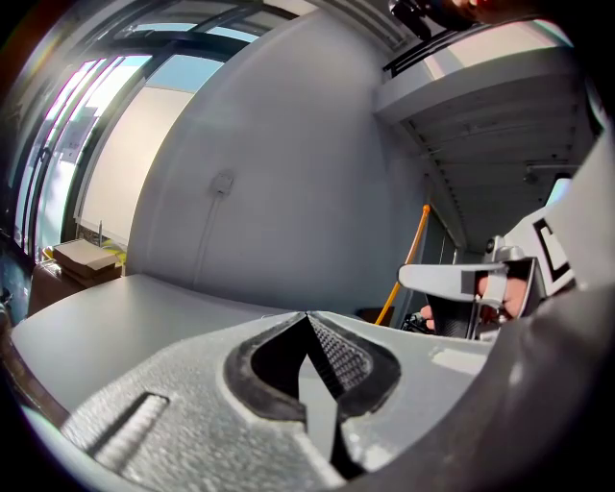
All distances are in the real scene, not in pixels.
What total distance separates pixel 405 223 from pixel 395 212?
21.7cm

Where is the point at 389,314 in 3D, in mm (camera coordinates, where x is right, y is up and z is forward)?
(845, -729, 1301)

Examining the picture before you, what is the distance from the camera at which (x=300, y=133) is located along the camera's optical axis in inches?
28.49

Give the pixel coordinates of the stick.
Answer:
(408, 259)

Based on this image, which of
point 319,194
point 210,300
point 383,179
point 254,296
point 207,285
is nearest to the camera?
point 210,300

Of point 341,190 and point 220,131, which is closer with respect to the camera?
point 220,131

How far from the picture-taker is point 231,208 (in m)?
0.624

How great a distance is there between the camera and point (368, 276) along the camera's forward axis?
1.089 m

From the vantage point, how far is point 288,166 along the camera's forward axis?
0.722 m

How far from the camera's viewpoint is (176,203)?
0.507 meters

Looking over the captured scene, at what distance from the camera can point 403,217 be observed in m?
1.259

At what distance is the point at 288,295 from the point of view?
790 millimetres

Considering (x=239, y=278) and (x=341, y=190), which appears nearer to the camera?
(x=239, y=278)

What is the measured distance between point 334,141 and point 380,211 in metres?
0.627

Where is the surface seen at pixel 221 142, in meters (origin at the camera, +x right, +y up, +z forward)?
(-0.420, 0.496, 0.558)

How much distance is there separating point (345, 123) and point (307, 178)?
576mm

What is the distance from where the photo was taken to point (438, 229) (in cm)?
230.5

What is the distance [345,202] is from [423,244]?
1333mm
